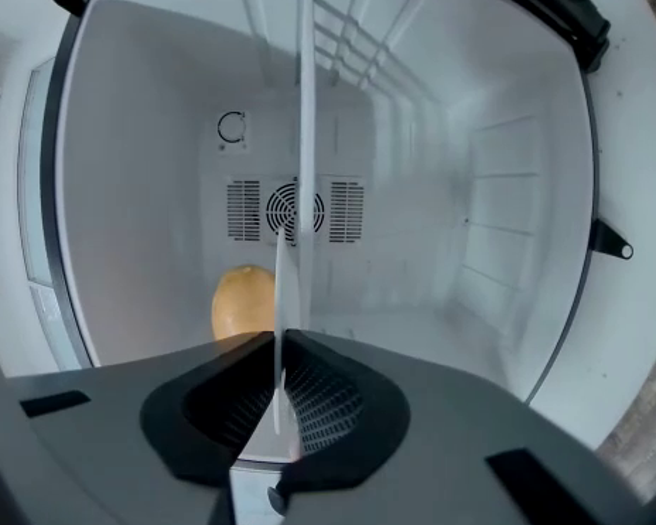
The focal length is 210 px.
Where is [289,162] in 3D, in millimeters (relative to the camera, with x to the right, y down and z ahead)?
(-50, -136, 264)

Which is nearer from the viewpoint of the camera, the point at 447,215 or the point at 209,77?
the point at 209,77

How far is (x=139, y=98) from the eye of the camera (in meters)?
0.10

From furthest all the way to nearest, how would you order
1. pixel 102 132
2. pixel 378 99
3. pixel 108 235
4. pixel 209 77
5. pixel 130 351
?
pixel 378 99
pixel 209 77
pixel 130 351
pixel 108 235
pixel 102 132

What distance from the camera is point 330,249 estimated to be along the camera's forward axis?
0.31 metres

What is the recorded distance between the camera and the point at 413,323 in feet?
1.08

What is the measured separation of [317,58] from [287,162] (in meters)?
0.14

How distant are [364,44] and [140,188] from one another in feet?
0.83

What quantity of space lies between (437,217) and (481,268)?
0.10 meters

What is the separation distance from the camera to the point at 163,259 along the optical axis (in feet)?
0.61

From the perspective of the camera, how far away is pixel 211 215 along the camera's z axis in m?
0.27

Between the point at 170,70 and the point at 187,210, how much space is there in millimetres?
167

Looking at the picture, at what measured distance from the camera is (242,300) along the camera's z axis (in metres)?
0.13

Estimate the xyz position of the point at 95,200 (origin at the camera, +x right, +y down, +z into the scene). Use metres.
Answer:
(-0.158, -0.037, 0.089)

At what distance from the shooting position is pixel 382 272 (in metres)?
0.33

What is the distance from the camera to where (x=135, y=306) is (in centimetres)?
14.5

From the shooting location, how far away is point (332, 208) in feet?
0.95

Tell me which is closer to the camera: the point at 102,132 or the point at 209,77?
the point at 102,132

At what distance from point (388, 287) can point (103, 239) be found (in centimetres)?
35.4

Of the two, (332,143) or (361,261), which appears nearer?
(332,143)

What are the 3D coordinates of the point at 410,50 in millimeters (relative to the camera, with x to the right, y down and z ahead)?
(94, -200, 147)

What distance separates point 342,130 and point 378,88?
0.08m

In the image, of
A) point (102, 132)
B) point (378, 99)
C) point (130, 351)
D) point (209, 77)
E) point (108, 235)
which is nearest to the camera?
point (102, 132)
